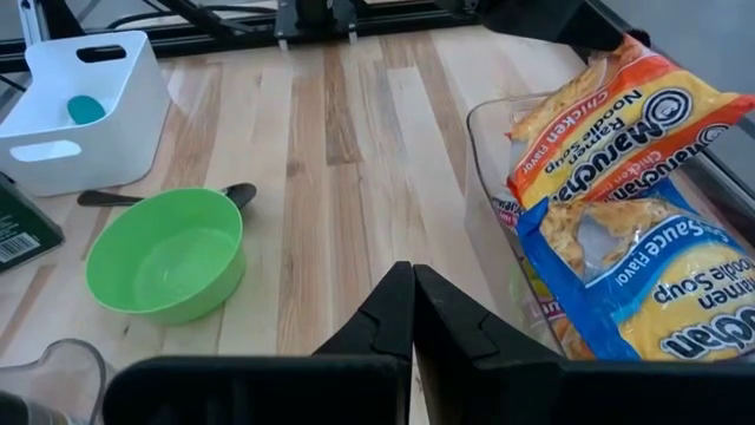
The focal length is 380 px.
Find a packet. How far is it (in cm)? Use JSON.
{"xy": [630, 119], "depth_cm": 19.5}
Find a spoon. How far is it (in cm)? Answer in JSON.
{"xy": [92, 198], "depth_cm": 39.6}
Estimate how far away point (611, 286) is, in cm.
18.6
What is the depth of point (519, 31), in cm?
27.0
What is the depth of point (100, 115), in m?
0.48
